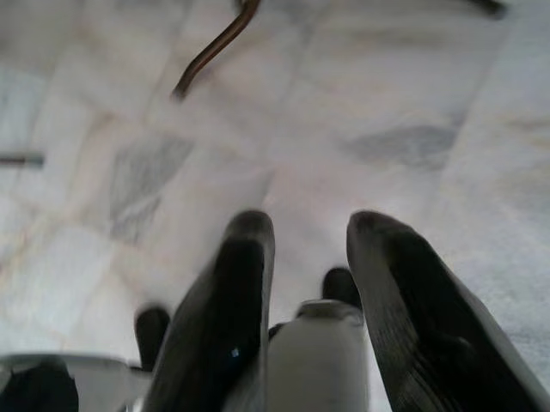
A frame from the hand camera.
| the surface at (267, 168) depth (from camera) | 26.2in |
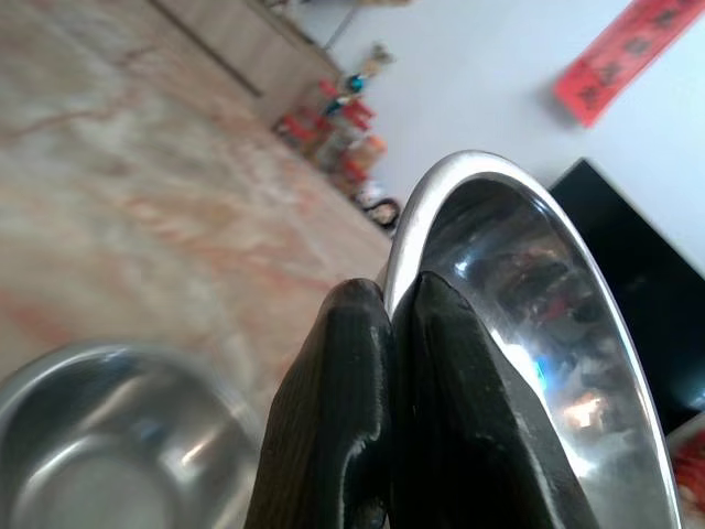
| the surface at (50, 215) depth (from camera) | 11.5in |
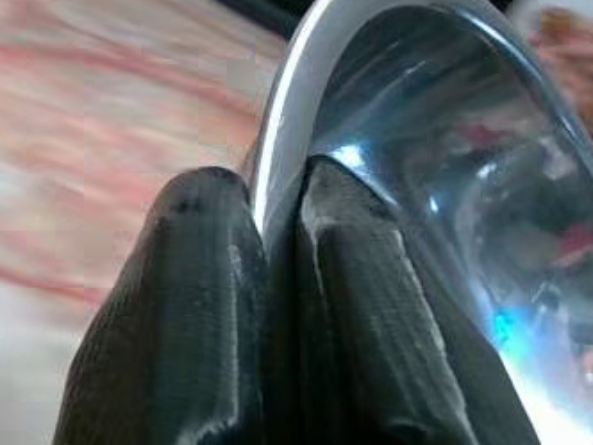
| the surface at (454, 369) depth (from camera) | 2.5in |
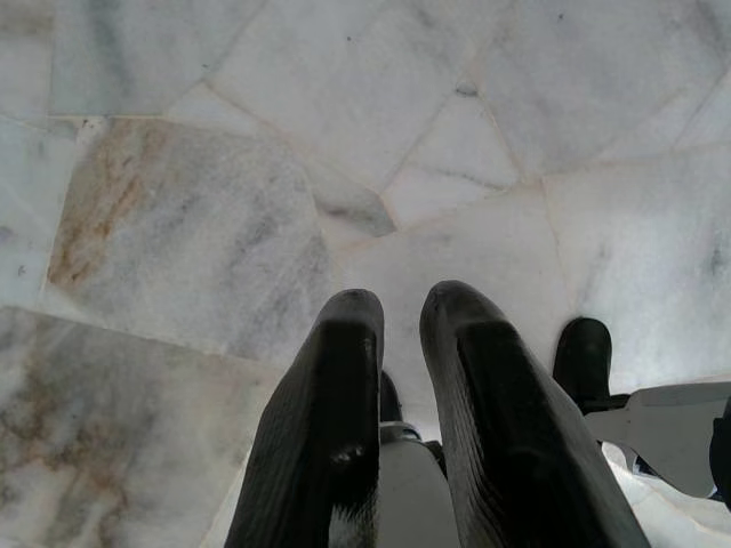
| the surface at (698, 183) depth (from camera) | 26.2in |
